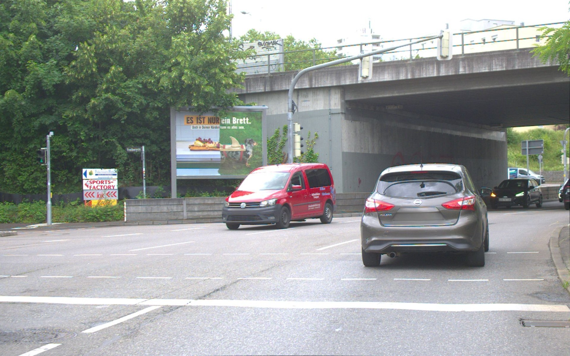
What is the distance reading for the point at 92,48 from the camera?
39.5m

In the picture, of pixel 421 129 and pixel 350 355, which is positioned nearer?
pixel 350 355

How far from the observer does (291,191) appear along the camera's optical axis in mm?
28051

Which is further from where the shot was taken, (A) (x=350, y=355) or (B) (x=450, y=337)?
(B) (x=450, y=337)

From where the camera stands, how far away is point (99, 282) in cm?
1348

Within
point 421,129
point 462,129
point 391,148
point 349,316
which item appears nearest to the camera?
point 349,316

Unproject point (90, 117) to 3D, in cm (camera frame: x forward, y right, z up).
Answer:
(3974, -752, 221)

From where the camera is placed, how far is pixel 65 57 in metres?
40.3

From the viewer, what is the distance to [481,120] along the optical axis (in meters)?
58.4

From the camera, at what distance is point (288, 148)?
45.6m

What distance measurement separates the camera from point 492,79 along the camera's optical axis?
41.6 metres

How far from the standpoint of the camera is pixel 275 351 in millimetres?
8225

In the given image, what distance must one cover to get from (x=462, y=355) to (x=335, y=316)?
85.5 inches

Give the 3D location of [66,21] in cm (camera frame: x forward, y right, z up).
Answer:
(4108, -873, 613)

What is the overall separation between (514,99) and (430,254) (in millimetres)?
33760

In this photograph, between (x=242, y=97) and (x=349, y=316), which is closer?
(x=349, y=316)

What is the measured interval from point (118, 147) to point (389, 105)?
14.1 m

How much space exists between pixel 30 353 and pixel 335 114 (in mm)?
36913

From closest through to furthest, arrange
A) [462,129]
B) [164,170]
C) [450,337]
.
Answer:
1. [450,337]
2. [164,170]
3. [462,129]

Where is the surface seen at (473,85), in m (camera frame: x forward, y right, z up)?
(41.98, 7.85, 3.64)

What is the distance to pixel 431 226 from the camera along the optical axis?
13923 millimetres

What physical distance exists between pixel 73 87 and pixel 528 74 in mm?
18335

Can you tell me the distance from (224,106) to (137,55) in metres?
4.02
